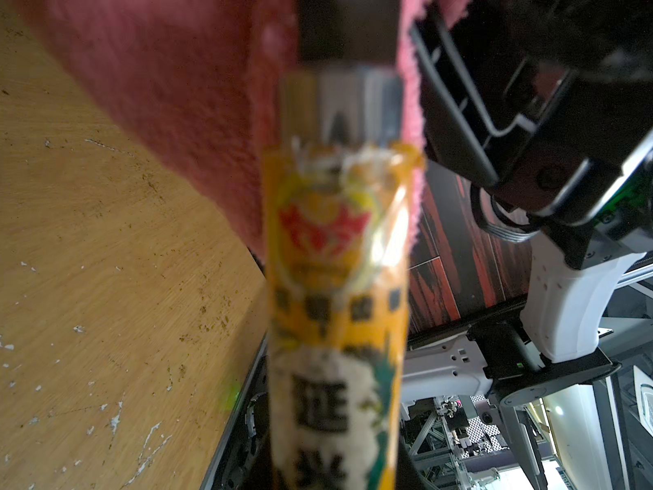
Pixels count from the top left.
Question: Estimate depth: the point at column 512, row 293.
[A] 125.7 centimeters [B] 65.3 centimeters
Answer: [B] 65.3 centimeters

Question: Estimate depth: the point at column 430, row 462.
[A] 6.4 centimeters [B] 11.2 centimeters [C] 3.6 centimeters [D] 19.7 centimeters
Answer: [A] 6.4 centimeters

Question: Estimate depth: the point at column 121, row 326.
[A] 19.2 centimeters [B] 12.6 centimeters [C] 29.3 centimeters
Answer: [C] 29.3 centimeters

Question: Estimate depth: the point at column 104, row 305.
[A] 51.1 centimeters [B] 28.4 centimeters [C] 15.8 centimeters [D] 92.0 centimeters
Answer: [B] 28.4 centimeters

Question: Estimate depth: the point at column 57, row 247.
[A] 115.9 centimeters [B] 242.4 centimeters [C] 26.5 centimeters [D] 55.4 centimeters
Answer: [C] 26.5 centimeters

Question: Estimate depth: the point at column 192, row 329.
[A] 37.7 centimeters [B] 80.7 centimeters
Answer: [A] 37.7 centimeters

